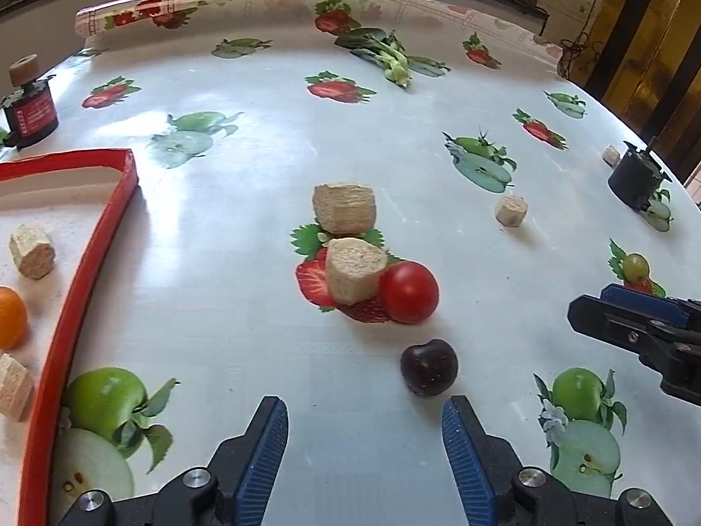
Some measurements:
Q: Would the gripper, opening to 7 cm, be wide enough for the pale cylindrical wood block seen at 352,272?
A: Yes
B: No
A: A
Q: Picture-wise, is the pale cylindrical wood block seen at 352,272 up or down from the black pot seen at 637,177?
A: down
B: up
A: A
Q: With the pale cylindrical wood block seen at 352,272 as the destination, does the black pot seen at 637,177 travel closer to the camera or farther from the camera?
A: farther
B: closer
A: B
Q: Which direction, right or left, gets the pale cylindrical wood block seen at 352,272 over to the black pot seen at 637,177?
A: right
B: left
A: A
